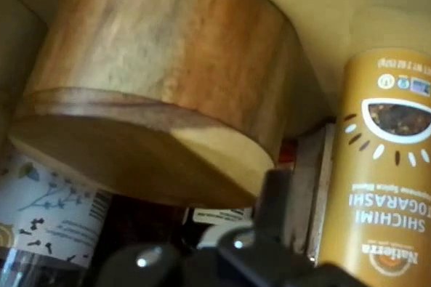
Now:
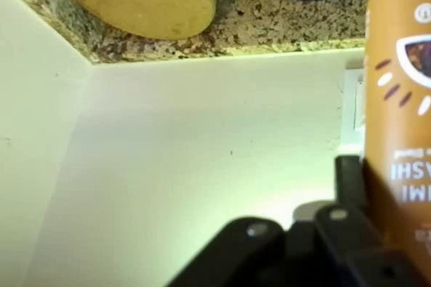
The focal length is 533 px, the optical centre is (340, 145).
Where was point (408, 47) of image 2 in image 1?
moved
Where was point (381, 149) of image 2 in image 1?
moved
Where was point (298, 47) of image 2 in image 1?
out of view
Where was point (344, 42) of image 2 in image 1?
out of view
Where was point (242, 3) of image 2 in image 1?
out of view
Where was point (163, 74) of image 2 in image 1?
out of view
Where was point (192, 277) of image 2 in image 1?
on the gripper
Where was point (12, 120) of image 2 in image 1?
out of view
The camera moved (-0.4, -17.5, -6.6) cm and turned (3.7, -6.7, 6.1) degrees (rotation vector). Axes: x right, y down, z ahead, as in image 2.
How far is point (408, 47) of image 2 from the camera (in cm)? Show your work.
In image 1: it moved, so can't triangulate
Depth ≈ 15.6 cm
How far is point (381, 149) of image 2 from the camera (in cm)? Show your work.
In image 1: it moved, so can't triangulate
Depth ≈ 15.3 cm
